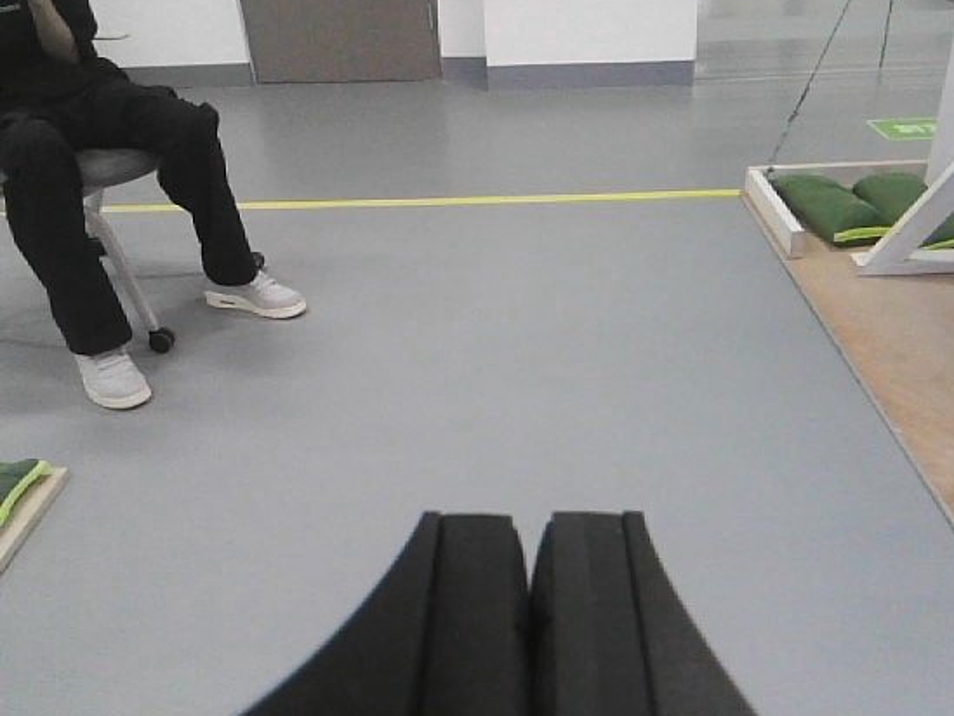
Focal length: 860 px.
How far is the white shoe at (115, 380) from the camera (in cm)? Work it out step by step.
True span: about 12.9 cm
Edge pixels: (106, 351), (124, 409)
Span in the image = sqrt((124 - 106)^2 + (409 - 351)^2) = 61 px
Distance from the camera = focal length * true span / span in the image = 860 * 12.9 / 61 = 181.9 cm
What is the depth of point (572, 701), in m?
0.09
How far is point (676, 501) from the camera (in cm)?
148.0
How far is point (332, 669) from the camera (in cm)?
9.5
